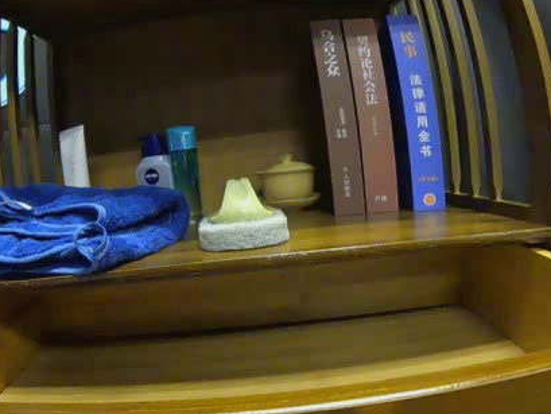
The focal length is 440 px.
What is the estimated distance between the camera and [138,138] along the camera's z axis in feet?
2.054

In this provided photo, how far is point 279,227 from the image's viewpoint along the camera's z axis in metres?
0.342

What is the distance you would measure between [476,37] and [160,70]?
1.428ft

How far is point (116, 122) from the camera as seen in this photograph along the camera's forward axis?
2.049ft

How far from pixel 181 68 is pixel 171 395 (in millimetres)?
521

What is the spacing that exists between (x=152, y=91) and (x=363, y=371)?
0.525 meters

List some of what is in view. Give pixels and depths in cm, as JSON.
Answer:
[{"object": "folded blue towel", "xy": [68, 227], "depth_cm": 32.4}, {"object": "countertop stand small bottles", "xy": [160, 170], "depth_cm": 57.5}, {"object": "lidded tan cup", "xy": [287, 180], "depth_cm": 54.8}]

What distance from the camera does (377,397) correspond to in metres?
0.122

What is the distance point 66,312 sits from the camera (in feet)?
1.371

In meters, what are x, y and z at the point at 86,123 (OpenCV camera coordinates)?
(-0.281, -0.157, 0.622)

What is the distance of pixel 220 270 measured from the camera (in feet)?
0.991

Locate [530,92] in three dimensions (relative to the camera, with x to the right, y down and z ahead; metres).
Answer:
(0.219, -0.126, 0.329)

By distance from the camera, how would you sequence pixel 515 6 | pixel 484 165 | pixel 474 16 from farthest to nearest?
pixel 484 165 > pixel 474 16 > pixel 515 6

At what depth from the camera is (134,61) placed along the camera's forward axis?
2.031ft

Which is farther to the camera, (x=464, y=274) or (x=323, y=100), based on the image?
(x=323, y=100)

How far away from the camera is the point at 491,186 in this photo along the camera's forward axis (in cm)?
42.2

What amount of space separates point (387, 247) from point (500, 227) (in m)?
0.117

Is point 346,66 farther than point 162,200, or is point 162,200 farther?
point 346,66
